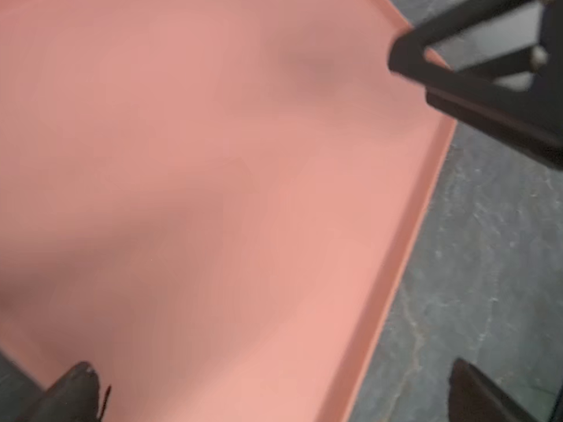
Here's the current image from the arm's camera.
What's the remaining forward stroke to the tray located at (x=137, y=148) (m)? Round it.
~0.13 metres
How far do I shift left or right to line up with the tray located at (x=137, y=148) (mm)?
Left 72 millimetres
